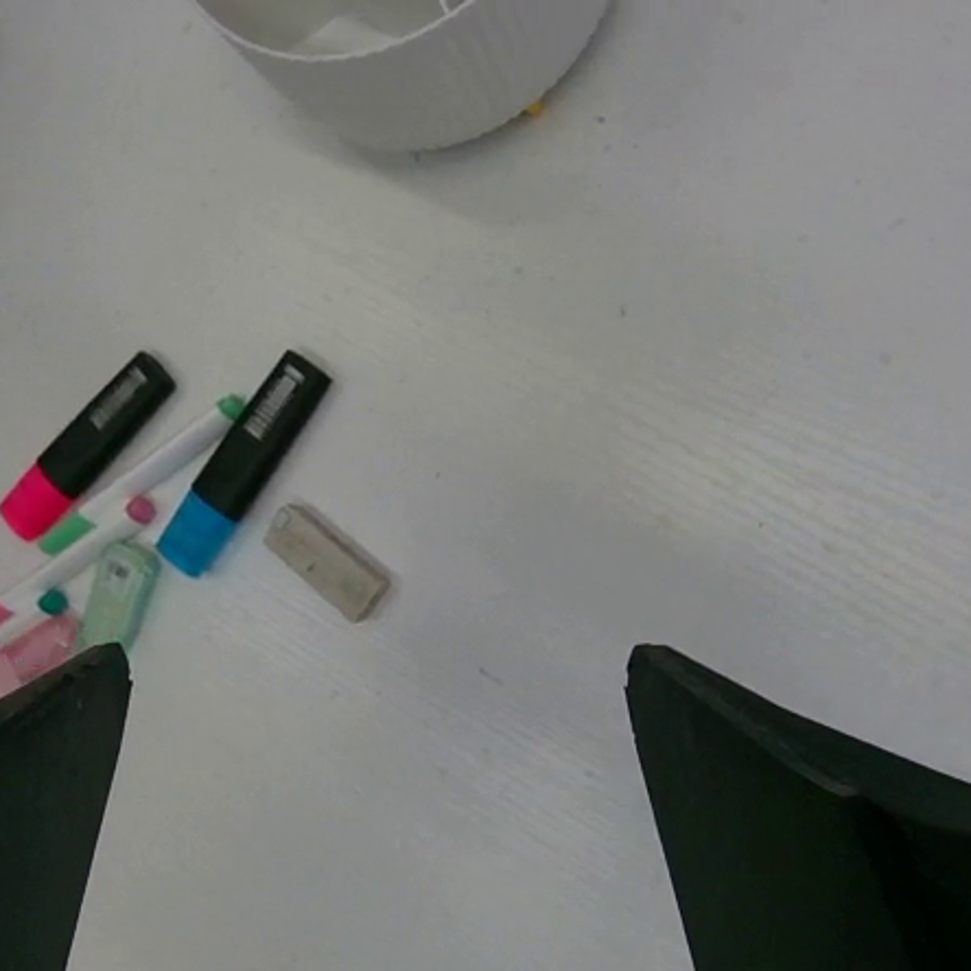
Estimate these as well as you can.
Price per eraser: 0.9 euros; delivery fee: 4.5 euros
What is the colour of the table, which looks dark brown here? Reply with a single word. White
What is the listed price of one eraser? One eraser is listed at 0.9 euros.
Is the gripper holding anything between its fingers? No, there is nothing held between the gripper's fingers.
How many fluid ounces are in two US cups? Two US cups hold 16 US fluid ounces.
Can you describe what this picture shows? Highlighters, slim white pens and a few small blocks lie on a pale surface near a round white container, with dark gripper fingers at the bottom edge.
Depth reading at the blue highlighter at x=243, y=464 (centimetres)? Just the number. 35.8
